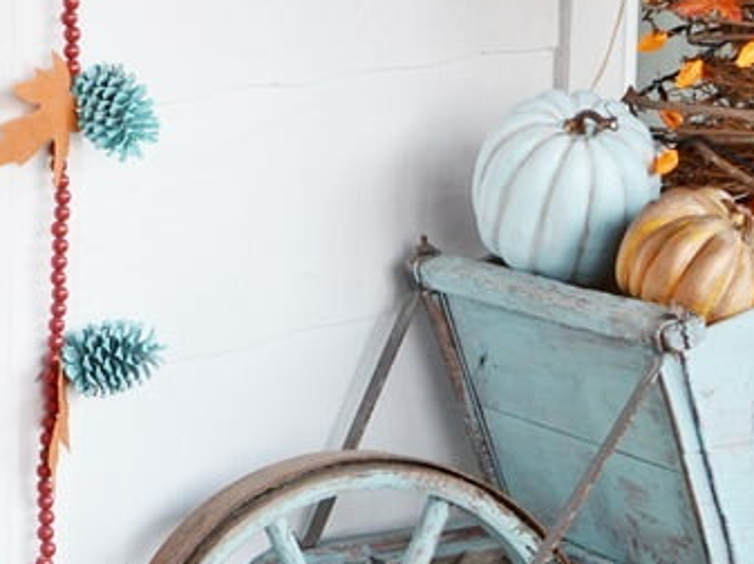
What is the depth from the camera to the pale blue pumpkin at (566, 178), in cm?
268.2
